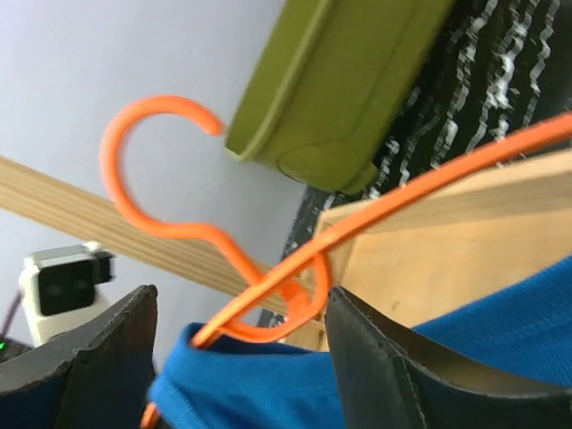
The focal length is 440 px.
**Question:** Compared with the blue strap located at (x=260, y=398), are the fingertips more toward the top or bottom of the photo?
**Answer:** Top.

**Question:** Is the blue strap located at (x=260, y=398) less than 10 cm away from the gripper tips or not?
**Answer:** Yes.

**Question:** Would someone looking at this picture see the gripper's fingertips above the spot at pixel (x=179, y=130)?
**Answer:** No.

